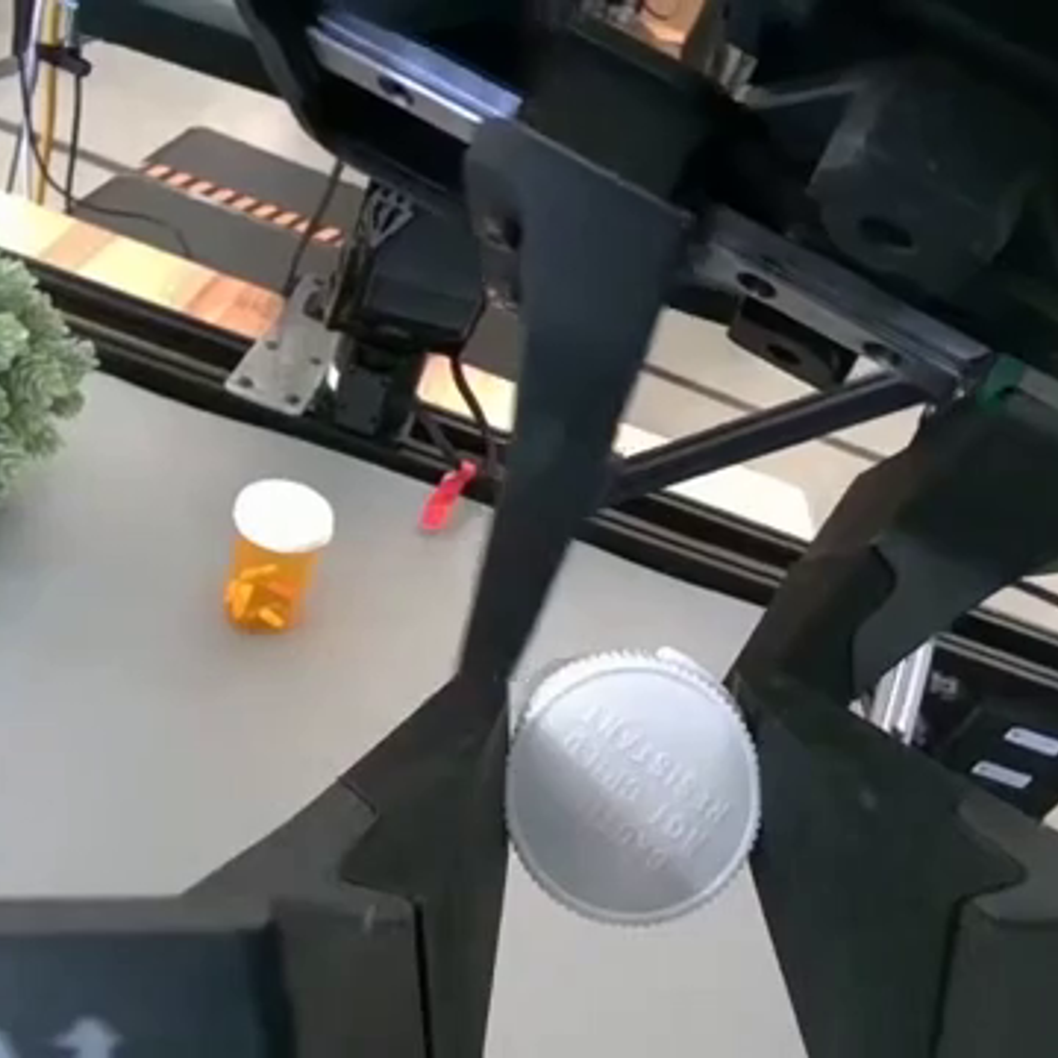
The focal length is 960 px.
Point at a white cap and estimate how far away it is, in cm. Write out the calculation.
Position in the image: (633, 789)
Opposite edges: (633, 650), (633, 924)
Span in the image = 924 - 650 = 274 px
Real span: about 2.6 cm
Distance from the camera = focal length * real span / span in the image = 960 * 2.6 / 274 = 9.1 cm
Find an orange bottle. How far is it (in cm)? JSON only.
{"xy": [277, 559], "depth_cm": 44.3}
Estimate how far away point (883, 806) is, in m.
0.071
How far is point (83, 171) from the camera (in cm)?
246.0
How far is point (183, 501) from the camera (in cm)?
51.5
